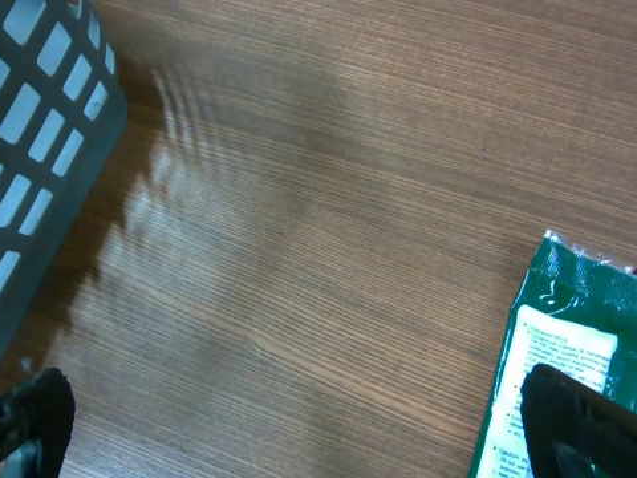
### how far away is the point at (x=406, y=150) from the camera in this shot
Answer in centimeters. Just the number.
28.3

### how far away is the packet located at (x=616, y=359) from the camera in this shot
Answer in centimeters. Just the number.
23.5

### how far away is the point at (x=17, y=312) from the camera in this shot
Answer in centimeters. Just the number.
25.4

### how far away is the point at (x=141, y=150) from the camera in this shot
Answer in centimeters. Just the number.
28.8

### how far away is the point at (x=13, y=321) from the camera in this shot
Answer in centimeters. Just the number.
25.3

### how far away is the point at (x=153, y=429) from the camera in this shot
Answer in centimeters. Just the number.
24.5

